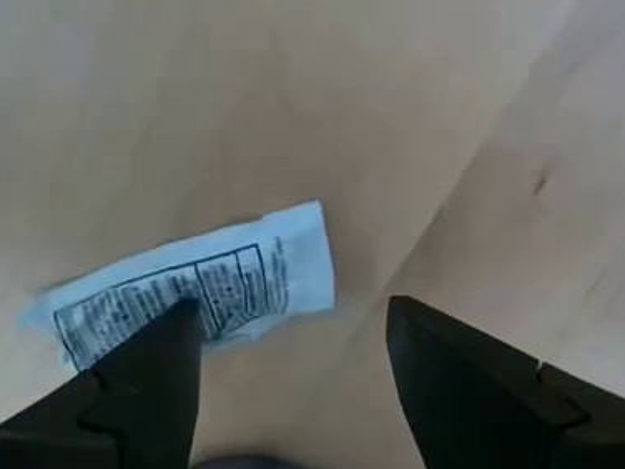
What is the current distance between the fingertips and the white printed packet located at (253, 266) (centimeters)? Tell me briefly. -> Estimated at 1.6 cm.
